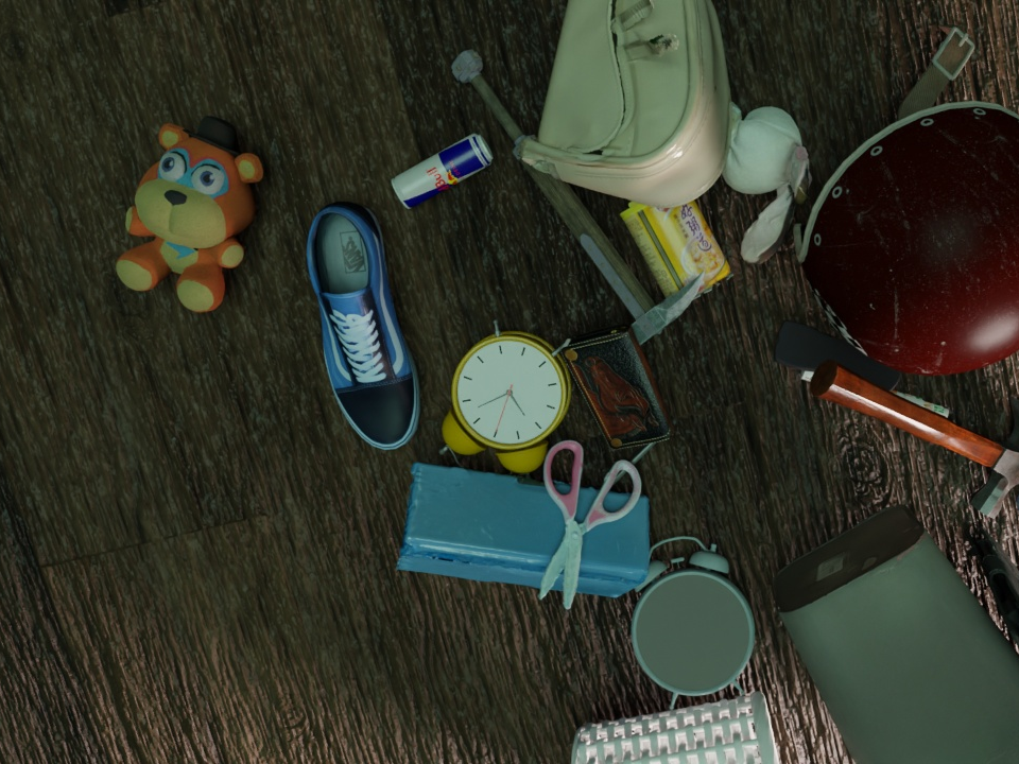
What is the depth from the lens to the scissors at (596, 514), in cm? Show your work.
Opposite edges: (621, 460), (566, 609)
Physical size parallel to the image plane ≈ 14.8 cm
Size in the image = sqrt((621 - 566)^2 + (609 - 460)^2) = 159 px
Focal length ≈ 970 px
Distance = focal length * physical size / size in the image = 970 * 14.8 / 159 = 90.3 cm
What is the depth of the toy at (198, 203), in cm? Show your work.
Opposite edges: (211, 116), (149, 290)
Physical size parallel to the image plane ≈ 17.2 cm
Size in the image = sqrt((211 - 149)^2 + (290 - 116)^2) = 185 px
Distance = focal length * physical size / size in the image = 970 * 17.2 / 185 = 90.2 cm
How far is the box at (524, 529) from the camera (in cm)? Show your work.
Opposite edges: (406, 515), (649, 549)
Physical size parallel to the image plane ≈ 23.8 cm
Size in the image = sqrt((649 - 406)^2 + (549 - 515)^2) = 245 px
Distance = focal length * physical size / size in the image = 970 * 23.8 / 245 = 94.2 cm
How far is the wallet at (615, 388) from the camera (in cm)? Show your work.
Opposite edges: (593, 335), (642, 445)
Physical size parallel to the image plane ≈ 11.5 cm
Size in the image = sqrt((642 - 593)^2 + (445 - 335)^2) = 120 px
Distance = focal length * physical size / size in the image = 970 * 11.5 / 120 = 93.0 cm
